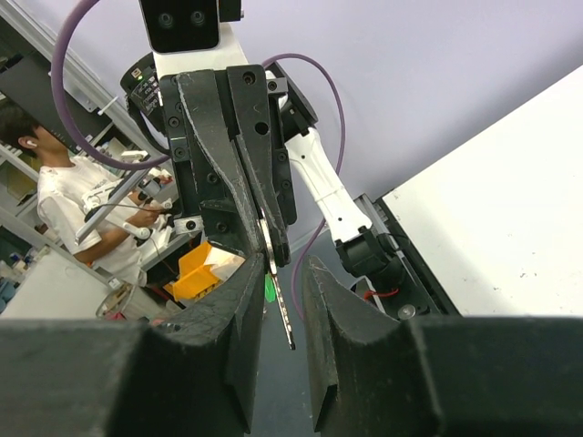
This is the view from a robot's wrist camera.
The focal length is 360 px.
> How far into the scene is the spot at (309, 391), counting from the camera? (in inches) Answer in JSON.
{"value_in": 24.6}
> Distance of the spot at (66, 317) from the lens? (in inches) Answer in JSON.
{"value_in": 93.3}
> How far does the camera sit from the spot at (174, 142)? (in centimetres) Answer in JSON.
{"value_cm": 21.1}
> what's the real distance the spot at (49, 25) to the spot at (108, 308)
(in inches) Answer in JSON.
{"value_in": 93.4}
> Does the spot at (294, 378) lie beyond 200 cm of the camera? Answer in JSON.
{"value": false}
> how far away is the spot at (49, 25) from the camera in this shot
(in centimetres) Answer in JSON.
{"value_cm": 65.1}
